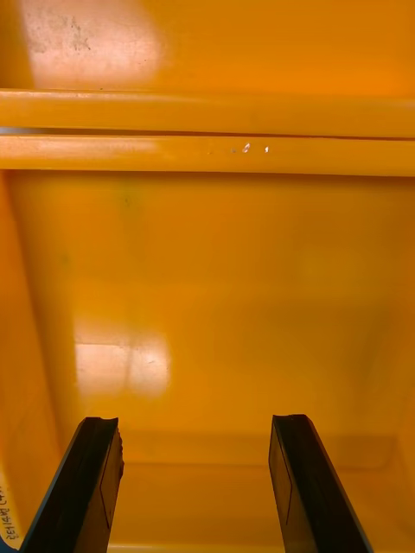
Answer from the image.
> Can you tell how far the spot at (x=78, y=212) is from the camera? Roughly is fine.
roughly 22 cm
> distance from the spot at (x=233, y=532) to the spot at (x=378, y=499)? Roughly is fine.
roughly 13 cm
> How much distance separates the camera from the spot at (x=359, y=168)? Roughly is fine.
roughly 15 cm
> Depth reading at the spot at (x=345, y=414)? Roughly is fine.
roughly 29 cm
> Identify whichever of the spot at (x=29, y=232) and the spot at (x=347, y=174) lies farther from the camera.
the spot at (x=29, y=232)
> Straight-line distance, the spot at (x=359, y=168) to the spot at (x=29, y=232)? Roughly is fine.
roughly 20 cm
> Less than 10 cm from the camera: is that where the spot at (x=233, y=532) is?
no
